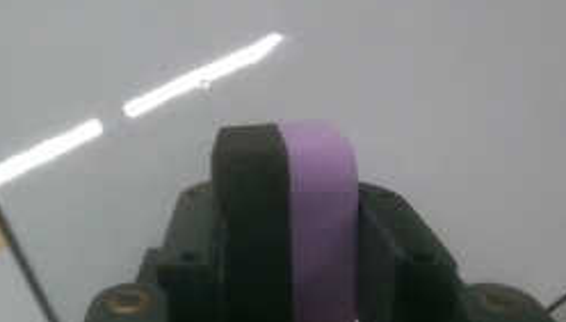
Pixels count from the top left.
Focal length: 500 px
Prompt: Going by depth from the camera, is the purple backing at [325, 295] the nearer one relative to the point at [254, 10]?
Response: Yep

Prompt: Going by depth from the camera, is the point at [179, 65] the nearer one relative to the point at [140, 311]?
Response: Nope

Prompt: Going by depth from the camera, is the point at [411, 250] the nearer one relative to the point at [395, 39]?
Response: Yep

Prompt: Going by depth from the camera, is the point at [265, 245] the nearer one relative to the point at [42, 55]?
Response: Yep

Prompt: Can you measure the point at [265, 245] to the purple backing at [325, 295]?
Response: Around 1.5cm

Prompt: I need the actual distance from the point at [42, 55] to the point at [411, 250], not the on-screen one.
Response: Around 16.2cm

